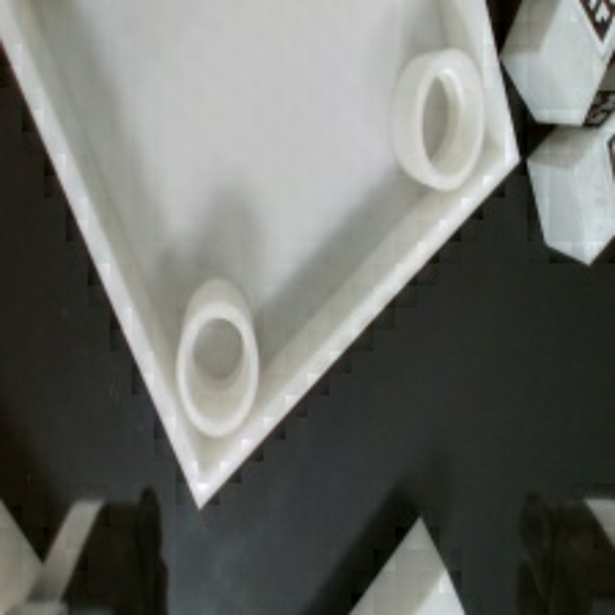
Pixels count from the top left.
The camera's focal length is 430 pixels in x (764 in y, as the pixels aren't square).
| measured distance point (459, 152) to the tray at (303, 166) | 7.0 cm |
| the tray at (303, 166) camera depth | 20.0 cm |
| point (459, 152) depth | 19.4 cm |
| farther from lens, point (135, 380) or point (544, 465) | point (544, 465) |
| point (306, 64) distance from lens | 19.5 cm |
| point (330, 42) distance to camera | 19.5 cm |
